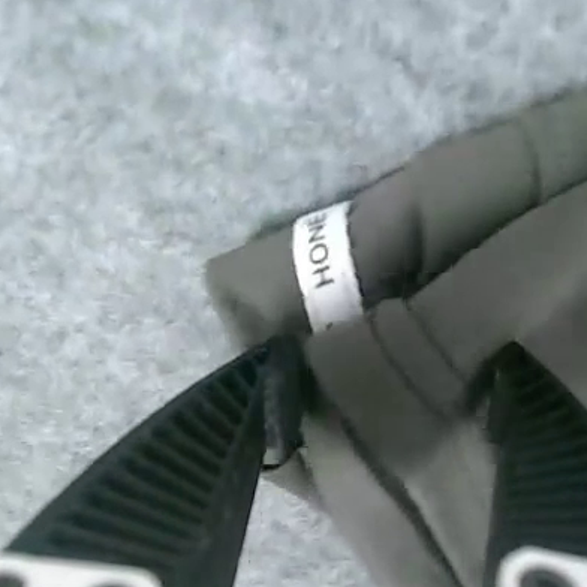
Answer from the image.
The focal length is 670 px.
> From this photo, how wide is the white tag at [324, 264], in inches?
0.5 in
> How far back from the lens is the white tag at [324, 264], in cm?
12.8 cm
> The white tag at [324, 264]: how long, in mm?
22 mm
